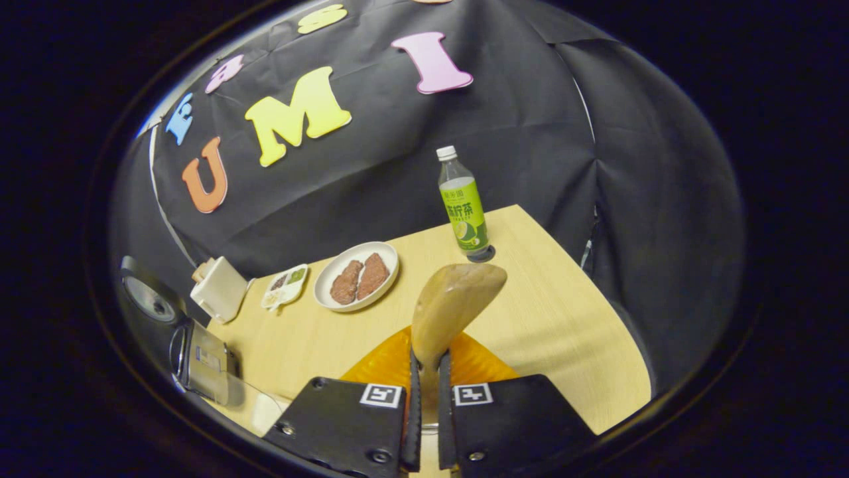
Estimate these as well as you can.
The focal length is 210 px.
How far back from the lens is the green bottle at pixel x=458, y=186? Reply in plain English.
The depth is 30.9 cm.
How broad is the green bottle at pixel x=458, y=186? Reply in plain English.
My estimate is 5.6 cm.
